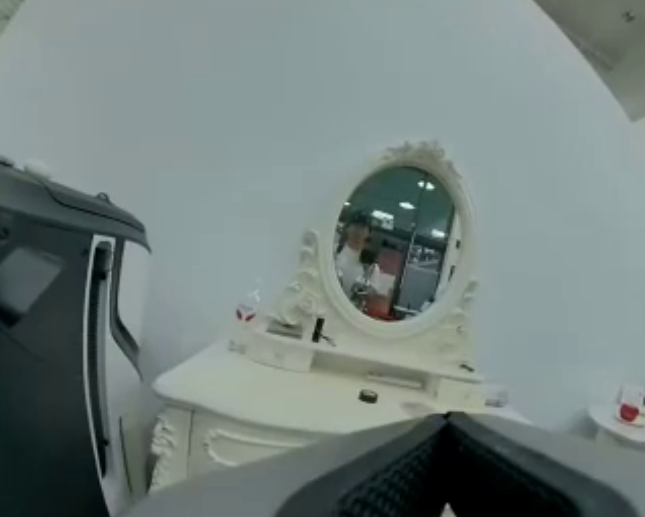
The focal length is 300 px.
1. Need to know if the surface at (483, 333) is further from the camera than the surface at (609, 47). Write 1 for yes and 0 for no.
0
2. In this picture, how far from the camera is the surface at (199, 209)?
around 0.776 m
3. What distance is there between the surface at (372, 17) and the surface at (546, 384)?
around 1.269 m
